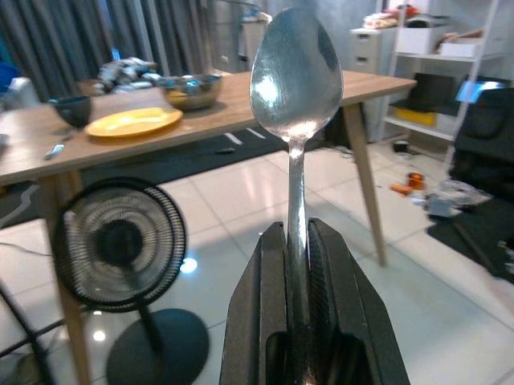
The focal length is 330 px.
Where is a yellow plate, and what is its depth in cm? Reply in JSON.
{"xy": [136, 122], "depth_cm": 71.8}
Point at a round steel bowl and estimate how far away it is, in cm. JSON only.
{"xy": [189, 91], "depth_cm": 73.2}
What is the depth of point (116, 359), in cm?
88.9
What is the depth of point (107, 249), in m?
0.68
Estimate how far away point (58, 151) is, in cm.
61.2
